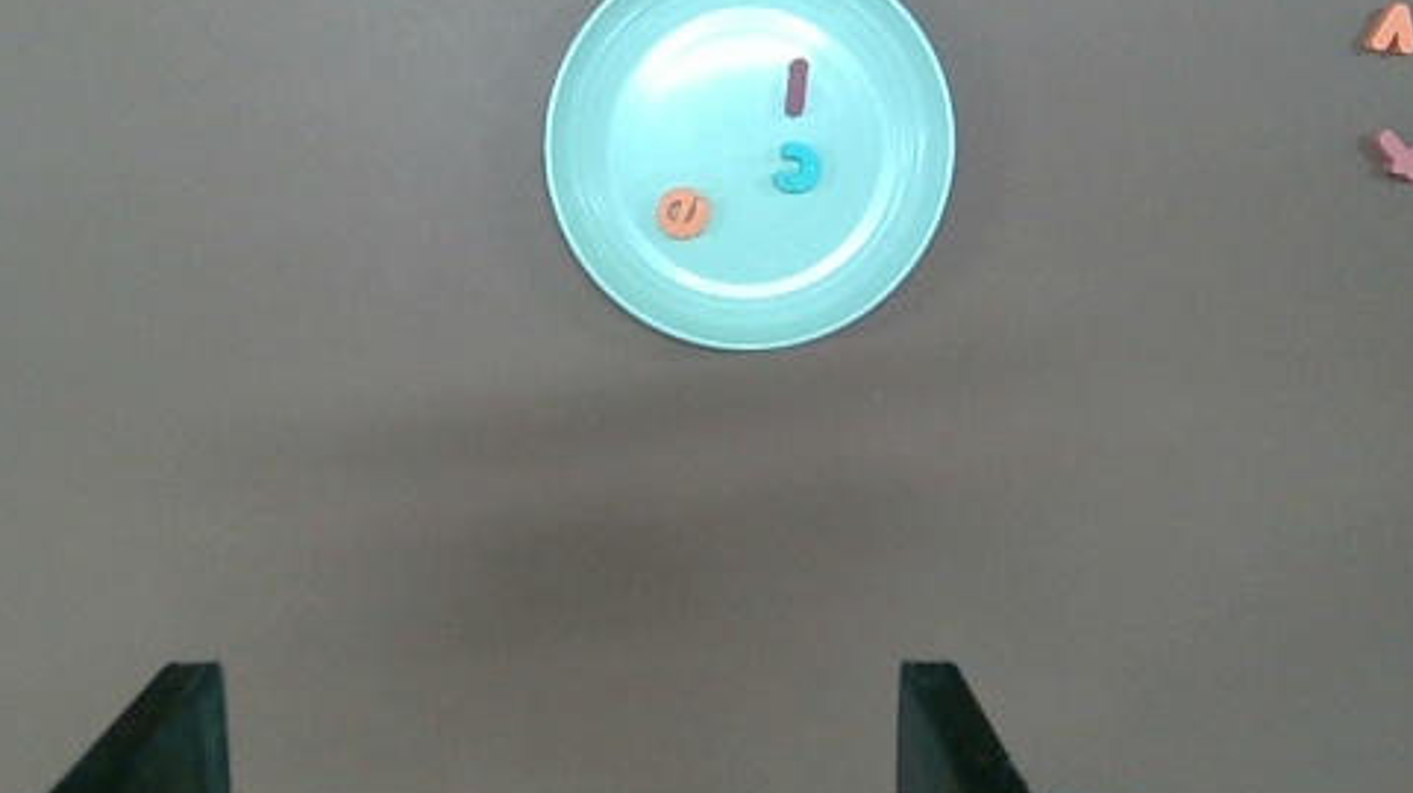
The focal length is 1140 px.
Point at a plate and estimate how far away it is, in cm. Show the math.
Location: (750, 124)
Edges: (606, 1), (891, 285)
Apparent span = √((891 − 606)² + (285 − 1)²) = 402 px
True span ≈ 19.5 cm
Distance from the camera = focal length × true span / apparent span = 1140 × 19.5 / 402 = 55.3 cm
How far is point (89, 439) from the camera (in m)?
0.58
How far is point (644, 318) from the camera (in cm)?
56.1
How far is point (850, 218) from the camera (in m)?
0.57
